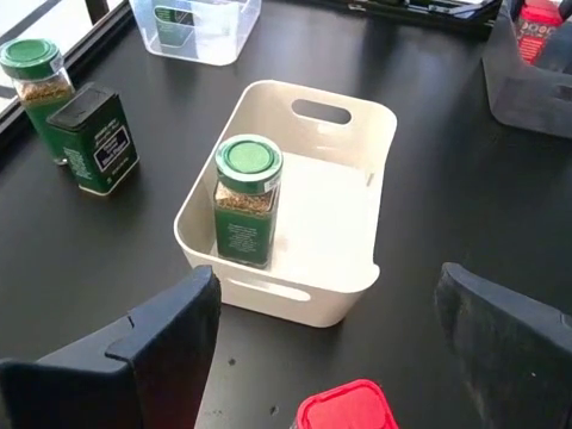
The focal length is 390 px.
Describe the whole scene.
A cream plastic basket with handle slots sits on a dark tabletop, holding a green-lidded jar with a green label. Another green-lidded jar and a dark green tin stand to the left, with a clear plastic bin behind them and a dark grey bin with something red at the upper right. Two dark gripper fingers reach in from the bottom and right, with a red-topped item between them.
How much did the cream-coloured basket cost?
The photo doesn't show what the basket cost, so I can't tell.
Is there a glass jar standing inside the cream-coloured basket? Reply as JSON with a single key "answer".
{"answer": "yes"}
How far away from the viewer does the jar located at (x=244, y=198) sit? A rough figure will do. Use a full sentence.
The depth of the jar located at (x=244, y=198) is 26 cm.
